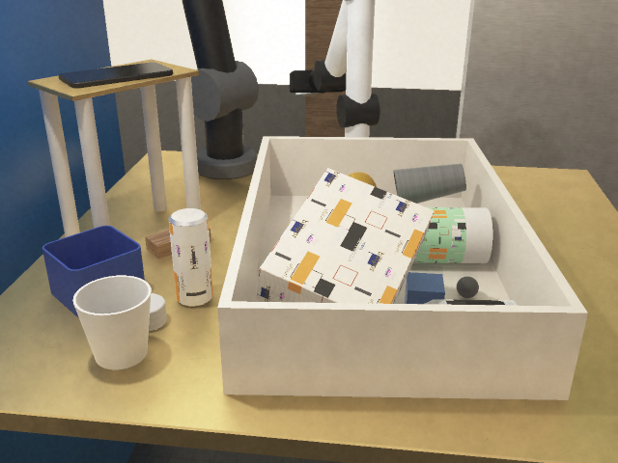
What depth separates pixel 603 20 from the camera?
1857mm

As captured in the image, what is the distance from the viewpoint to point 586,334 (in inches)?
34.47

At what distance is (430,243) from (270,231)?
0.29 meters

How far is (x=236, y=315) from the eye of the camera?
0.71 m

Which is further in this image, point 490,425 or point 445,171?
point 445,171

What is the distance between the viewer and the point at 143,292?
2.702ft

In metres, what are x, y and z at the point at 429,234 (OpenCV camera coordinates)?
(0.182, 0.005, 0.991)

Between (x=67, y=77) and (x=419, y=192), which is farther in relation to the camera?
(x=419, y=192)

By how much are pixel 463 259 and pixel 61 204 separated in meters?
0.66

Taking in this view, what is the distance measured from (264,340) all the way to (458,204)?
25.54 inches

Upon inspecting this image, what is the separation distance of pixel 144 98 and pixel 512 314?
2.404ft

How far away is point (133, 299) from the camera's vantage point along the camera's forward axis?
83.8 cm

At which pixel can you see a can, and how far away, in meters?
(191, 257), 0.891 meters

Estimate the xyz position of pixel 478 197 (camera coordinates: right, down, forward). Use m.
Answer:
(0.296, -0.060, 1.142)

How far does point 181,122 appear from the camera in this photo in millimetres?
1079

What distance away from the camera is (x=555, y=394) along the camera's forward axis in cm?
75.4

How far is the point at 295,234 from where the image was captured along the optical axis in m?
0.82

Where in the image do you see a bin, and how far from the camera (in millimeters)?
[87, 255], 993 millimeters

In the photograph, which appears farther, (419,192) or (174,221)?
(419,192)
